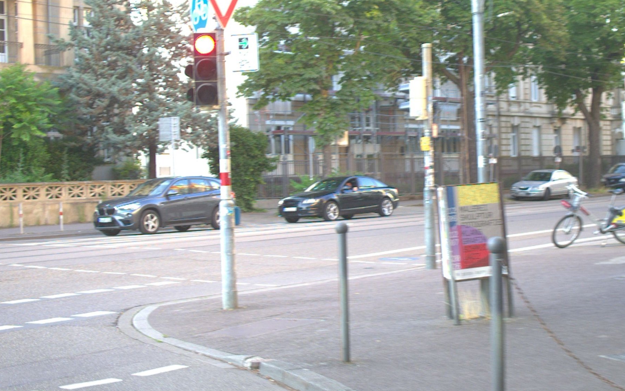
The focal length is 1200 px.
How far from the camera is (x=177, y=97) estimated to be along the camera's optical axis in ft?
142

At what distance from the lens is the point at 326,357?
9.58 m

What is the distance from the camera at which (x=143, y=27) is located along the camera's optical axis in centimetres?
4274

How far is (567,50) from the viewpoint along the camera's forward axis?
57.7m

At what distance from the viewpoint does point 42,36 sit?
1723 inches

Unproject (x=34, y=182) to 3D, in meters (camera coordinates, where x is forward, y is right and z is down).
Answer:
(38.39, -8.92, -0.41)

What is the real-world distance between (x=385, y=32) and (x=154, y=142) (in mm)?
10725

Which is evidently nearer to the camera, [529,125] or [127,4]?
[127,4]

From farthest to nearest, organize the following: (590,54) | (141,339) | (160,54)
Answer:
(590,54), (160,54), (141,339)

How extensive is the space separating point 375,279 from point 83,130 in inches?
1076

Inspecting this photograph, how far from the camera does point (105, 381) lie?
9.23m

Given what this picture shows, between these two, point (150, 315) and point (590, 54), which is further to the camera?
point (590, 54)

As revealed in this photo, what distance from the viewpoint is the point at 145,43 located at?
41.9m

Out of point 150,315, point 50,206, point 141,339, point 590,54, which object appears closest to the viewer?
point 141,339

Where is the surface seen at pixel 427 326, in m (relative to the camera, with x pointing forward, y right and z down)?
(11.34, 1.09, 1.23)

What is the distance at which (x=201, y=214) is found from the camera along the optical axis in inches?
1313

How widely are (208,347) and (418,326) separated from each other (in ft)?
6.75

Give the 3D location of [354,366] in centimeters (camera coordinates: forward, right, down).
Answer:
(889, 31, 126)

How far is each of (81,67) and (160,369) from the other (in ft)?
109

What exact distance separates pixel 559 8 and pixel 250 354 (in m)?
47.0

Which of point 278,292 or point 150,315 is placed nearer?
point 150,315

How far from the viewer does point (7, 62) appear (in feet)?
139

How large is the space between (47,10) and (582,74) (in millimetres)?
26723
